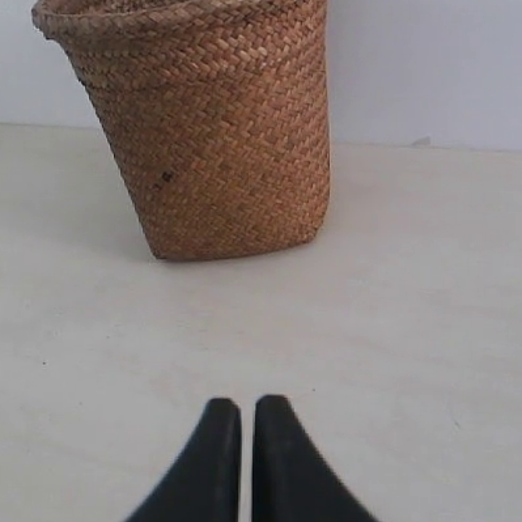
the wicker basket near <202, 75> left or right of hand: left
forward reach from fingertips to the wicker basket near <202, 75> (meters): 0.39
